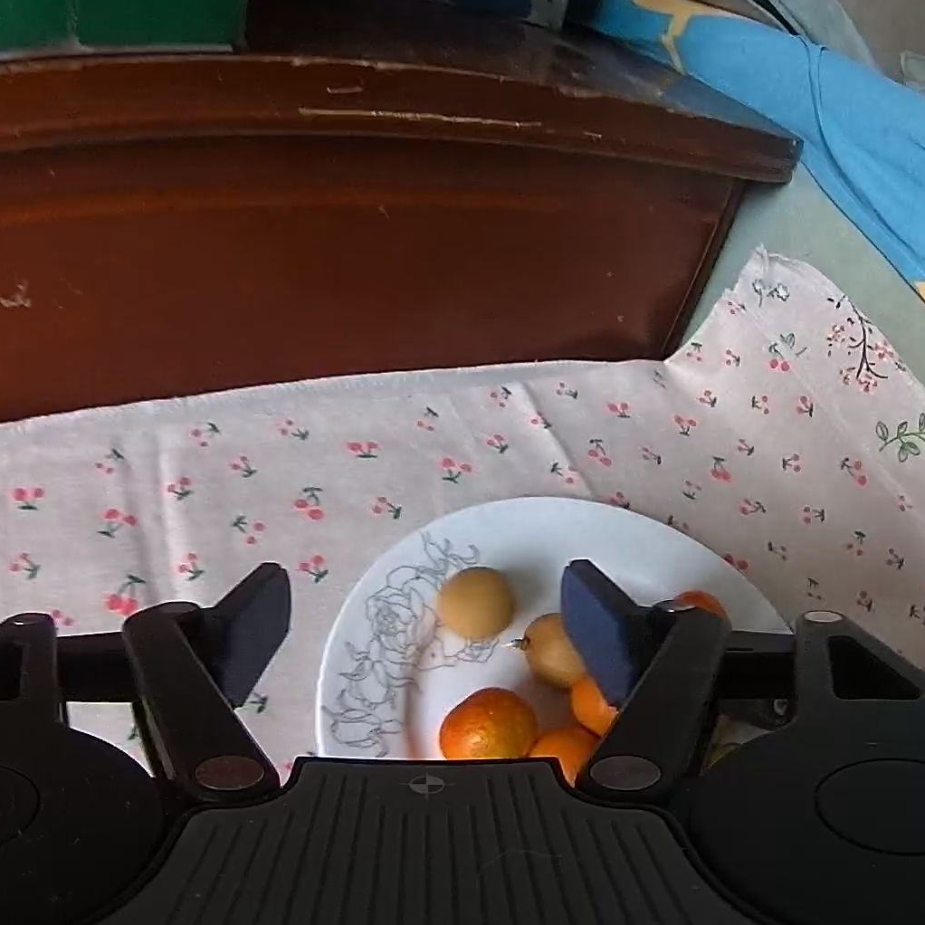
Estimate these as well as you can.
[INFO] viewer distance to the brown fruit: 23.6 centimeters.
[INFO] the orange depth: 19.3 centimeters.
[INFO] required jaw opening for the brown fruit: 2.9 centimeters.
